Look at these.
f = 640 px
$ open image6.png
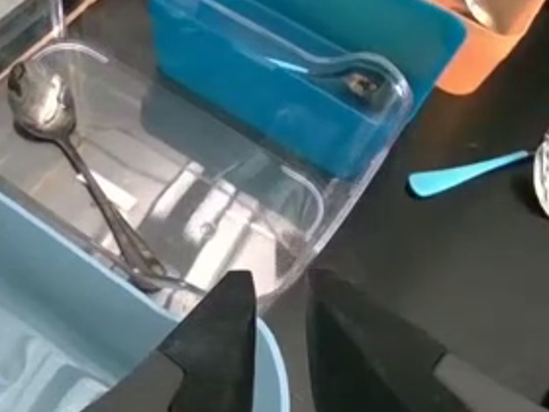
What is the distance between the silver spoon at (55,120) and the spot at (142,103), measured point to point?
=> 6.0 cm
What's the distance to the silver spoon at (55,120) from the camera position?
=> 38.6 cm
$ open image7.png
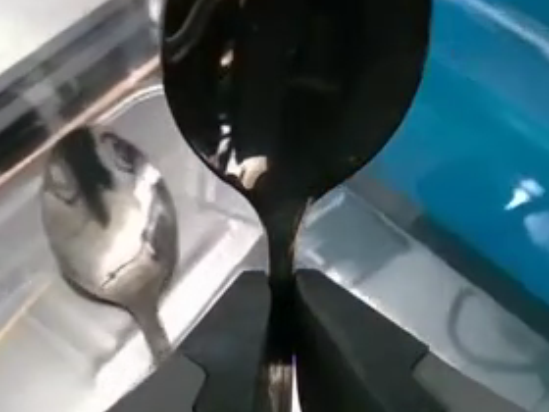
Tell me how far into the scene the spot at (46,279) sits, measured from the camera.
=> 19.1 cm
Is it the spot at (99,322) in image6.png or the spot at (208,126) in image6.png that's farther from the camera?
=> the spot at (208,126) in image6.png
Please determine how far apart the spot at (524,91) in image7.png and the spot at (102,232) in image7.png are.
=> 17.0 cm
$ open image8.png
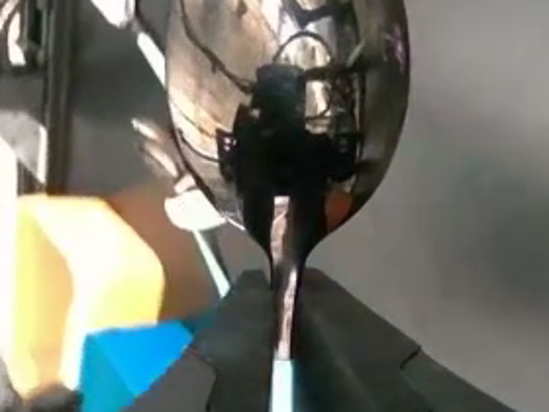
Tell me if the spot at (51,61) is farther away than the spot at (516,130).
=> yes
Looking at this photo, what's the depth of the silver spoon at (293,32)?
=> 9.5 cm
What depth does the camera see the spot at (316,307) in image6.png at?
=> 9.4 cm
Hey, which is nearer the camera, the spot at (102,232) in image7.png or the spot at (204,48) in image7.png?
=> the spot at (204,48) in image7.png
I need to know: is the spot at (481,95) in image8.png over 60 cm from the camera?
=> no
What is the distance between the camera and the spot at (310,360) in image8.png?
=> 8.5 cm
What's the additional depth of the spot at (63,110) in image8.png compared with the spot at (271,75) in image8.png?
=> 42.5 cm
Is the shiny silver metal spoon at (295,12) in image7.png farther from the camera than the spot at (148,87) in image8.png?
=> no
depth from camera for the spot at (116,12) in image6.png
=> 45.9 cm
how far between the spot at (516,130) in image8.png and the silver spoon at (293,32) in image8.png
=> 17.0 cm
